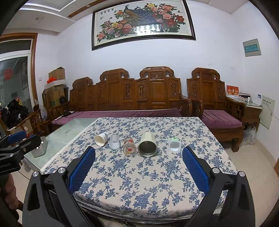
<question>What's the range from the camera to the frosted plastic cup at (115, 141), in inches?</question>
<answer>23.0 in</answer>
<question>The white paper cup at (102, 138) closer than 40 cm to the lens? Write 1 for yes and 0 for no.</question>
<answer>0</answer>
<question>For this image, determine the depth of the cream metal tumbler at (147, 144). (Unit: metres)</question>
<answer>0.510 m</answer>
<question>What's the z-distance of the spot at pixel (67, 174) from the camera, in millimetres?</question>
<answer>62 mm</answer>
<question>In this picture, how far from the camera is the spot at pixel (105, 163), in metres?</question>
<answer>0.460 m</answer>
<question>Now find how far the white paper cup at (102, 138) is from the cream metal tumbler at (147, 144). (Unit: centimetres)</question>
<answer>26.6 cm</answer>
